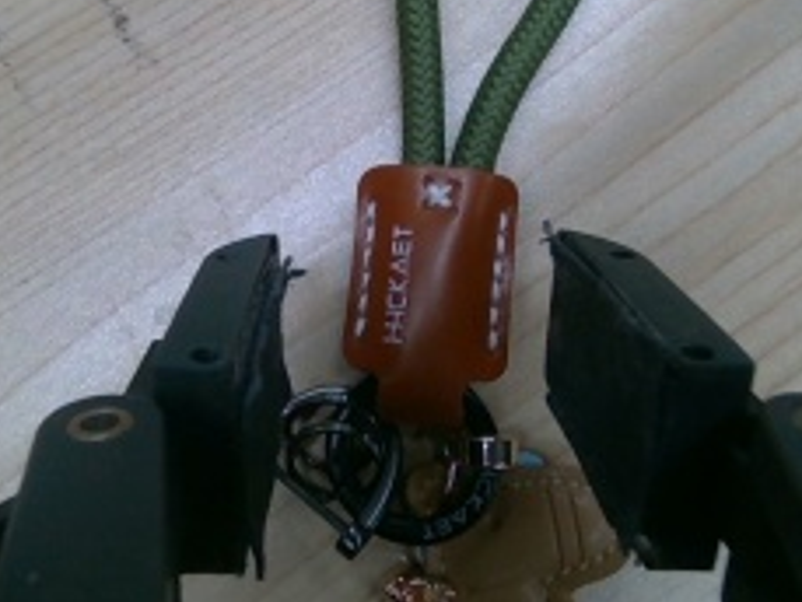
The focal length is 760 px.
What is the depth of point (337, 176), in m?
0.130
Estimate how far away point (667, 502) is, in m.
0.075
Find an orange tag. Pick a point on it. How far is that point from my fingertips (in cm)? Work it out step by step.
Where the fingertips would meet: at (405, 302), depth: about 11.4 cm
Orange tag: at (436, 211), depth: about 11.7 cm
Ahead = object depth - fingertip depth = 11.7 - 11.4 = 0.3 cm
Right of the fingertips: about 0.5 cm
Down from the fingertips: about -1.4 cm
Straight-line distance = sqrt(ahead^2 + right^2 + down^2) = sqrt(0.3^2 + 0.5^2 + (-1.4)^2) = 1.5 cm
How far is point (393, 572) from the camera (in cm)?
12.4
